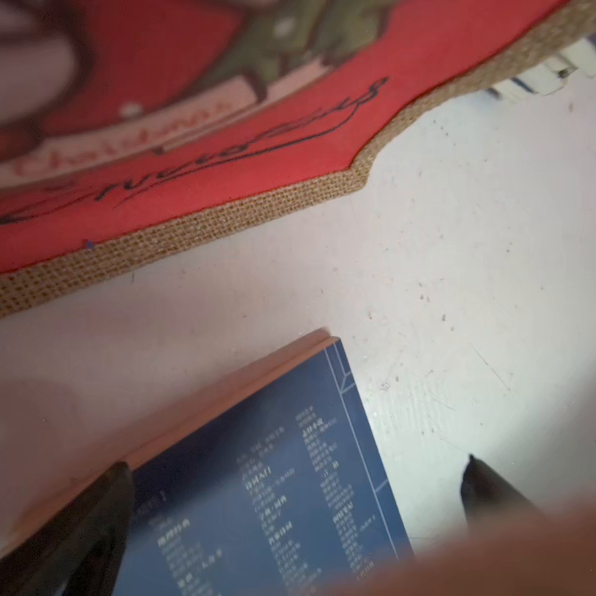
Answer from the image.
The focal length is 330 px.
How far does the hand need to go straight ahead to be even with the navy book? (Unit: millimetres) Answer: 23
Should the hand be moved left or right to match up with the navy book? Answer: left
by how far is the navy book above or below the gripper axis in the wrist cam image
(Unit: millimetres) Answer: 50 down
